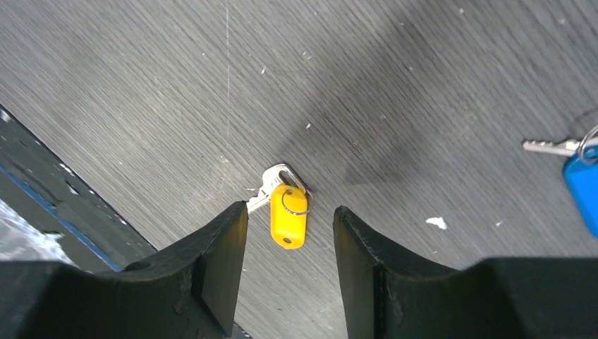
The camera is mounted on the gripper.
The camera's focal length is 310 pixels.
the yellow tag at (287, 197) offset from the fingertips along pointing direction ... 16 millimetres
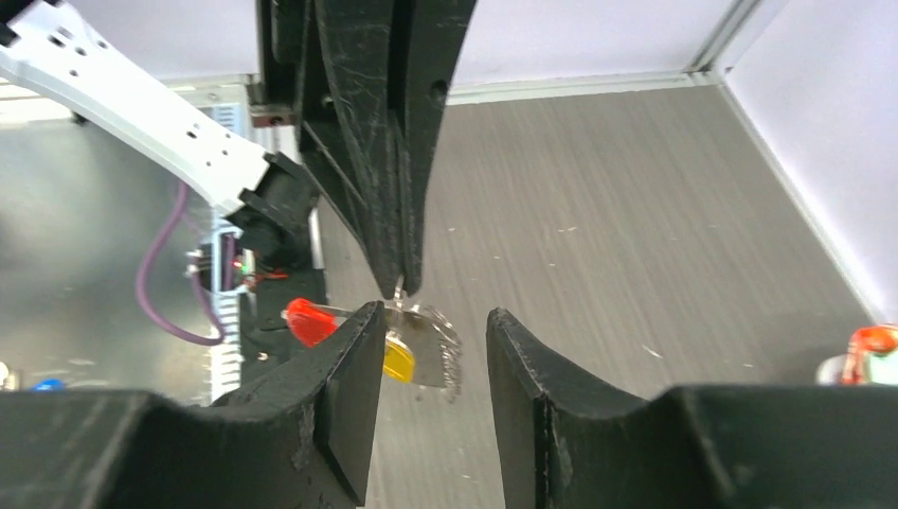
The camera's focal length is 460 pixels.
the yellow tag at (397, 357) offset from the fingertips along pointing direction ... 14 millimetres
